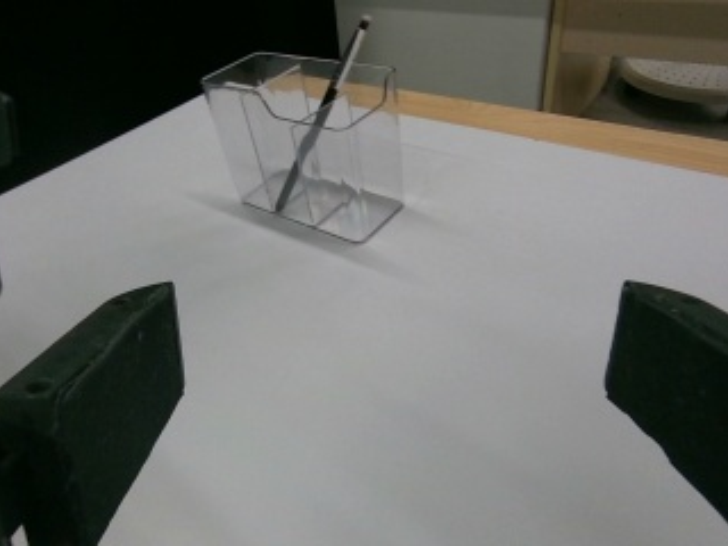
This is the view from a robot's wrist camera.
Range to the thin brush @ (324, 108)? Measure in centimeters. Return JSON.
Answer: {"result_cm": 33.2}
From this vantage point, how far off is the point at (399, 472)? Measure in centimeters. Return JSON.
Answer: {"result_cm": 21.7}
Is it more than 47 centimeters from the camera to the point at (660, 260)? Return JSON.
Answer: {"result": false}
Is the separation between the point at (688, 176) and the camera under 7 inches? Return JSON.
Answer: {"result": false}
